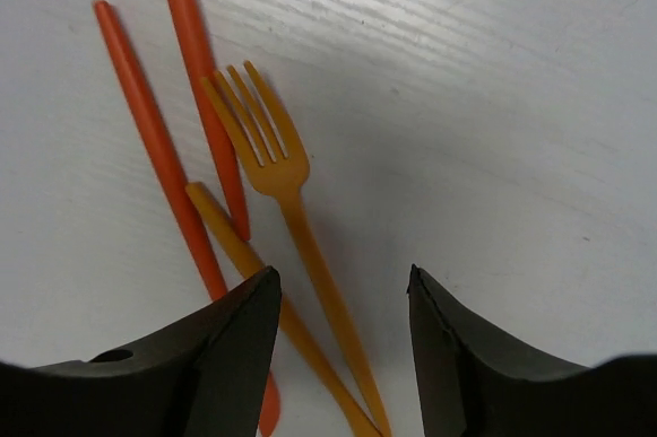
- Say whether the orange knife @ (x=304, y=347) is left of the gripper.
= Yes.
- Gripper aimed at the orange fork @ (x=271, y=160), within 0.8 in?
= No.
